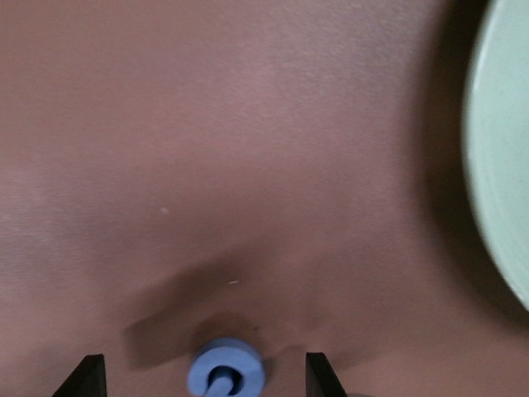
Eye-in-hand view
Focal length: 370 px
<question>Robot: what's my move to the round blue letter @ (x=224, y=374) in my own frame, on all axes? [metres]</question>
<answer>right by 0.008 m, down by 0.001 m, back by 0.009 m</answer>
